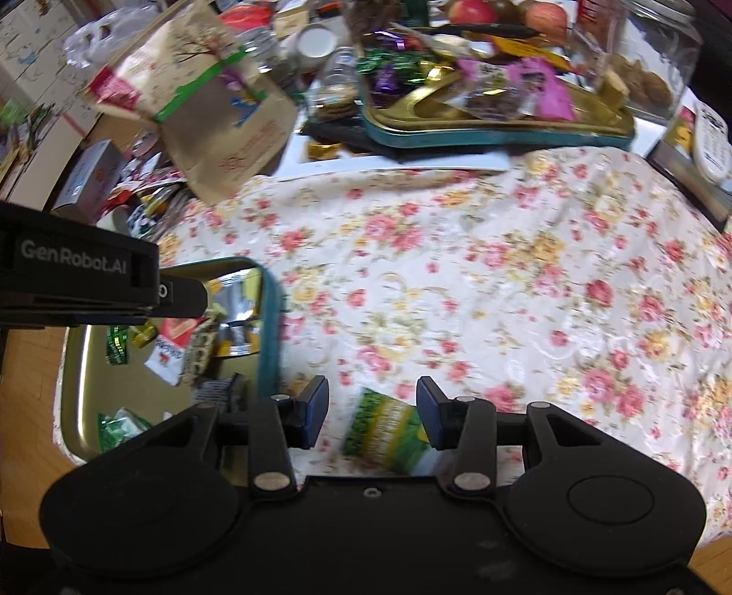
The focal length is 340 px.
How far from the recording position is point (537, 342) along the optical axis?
0.226 meters

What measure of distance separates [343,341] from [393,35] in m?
0.319

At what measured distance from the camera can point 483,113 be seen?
236 mm

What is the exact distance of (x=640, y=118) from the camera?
0.935ft

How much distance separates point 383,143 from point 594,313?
0.732ft

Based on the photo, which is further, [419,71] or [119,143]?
[119,143]

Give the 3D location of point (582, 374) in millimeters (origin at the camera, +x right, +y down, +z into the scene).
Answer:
(150, 53, 210)

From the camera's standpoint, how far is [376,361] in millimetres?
247

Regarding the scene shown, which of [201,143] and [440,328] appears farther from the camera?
[201,143]

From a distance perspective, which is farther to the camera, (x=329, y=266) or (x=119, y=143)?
(x=119, y=143)

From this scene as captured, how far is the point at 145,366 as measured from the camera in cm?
28.6

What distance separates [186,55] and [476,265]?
357 mm

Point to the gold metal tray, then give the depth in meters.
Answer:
(270,329), 0.250 meters

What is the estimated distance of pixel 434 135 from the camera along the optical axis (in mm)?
256

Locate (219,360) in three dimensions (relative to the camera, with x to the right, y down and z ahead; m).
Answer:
(-0.135, 0.052, 0.273)

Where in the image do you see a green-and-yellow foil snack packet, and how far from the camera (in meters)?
(389, 432), 0.209 meters

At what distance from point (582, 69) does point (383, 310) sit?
0.354m

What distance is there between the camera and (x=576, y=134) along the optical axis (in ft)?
0.815

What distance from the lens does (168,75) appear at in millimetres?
239
